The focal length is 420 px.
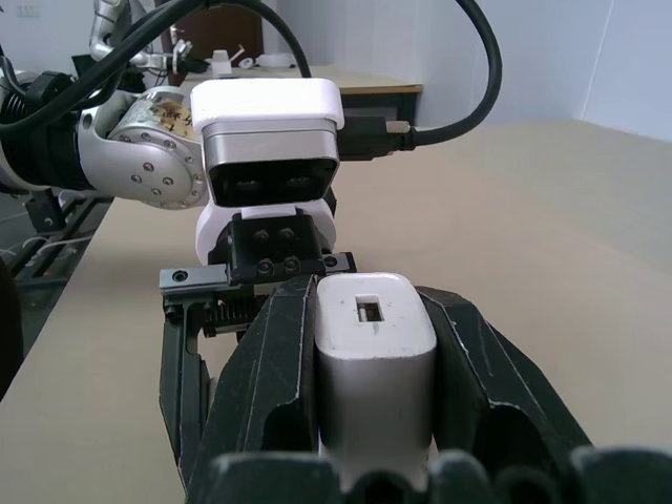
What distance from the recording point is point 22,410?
17.9cm

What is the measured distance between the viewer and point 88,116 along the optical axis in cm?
21.9

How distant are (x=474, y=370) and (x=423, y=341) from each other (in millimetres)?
12

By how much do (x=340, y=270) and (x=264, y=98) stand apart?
0.245ft

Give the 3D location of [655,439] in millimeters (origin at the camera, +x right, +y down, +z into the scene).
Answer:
(132, 77, 167)

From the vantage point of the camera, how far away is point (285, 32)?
0.187 metres

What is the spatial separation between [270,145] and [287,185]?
2.2 cm

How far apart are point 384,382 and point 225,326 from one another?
0.102 metres

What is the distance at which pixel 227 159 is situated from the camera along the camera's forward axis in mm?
119

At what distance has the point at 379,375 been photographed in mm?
70

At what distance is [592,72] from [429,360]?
0.882 metres

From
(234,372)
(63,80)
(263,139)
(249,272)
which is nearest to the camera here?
(234,372)

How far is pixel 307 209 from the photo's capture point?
0.183 m

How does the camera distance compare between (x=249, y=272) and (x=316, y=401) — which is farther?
(x=249, y=272)

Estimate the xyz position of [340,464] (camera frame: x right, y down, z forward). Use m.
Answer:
(0.002, 0.040, 0.076)

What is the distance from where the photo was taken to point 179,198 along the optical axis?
235 millimetres

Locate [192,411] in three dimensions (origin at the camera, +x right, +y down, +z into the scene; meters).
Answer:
(-0.041, 0.048, 0.123)

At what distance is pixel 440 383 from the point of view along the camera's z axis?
7.3 cm

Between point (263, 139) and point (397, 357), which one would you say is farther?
point (263, 139)

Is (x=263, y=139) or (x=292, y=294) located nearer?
(x=292, y=294)

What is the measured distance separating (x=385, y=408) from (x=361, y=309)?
2.0cm

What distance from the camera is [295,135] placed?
12.2cm

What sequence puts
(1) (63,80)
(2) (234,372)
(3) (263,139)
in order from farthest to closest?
1. (1) (63,80)
2. (3) (263,139)
3. (2) (234,372)
